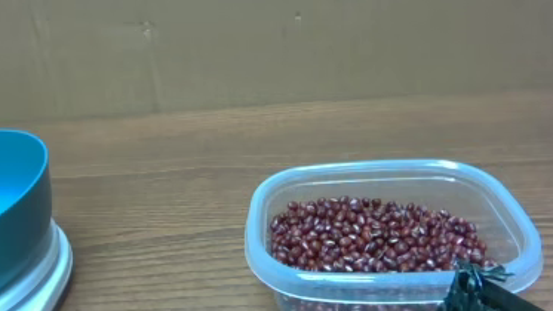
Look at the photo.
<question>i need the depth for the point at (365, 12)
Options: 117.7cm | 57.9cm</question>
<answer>57.9cm</answer>
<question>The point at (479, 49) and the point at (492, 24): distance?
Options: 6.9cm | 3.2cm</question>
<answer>3.2cm</answer>
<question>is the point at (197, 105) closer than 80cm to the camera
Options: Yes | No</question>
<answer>Yes</answer>
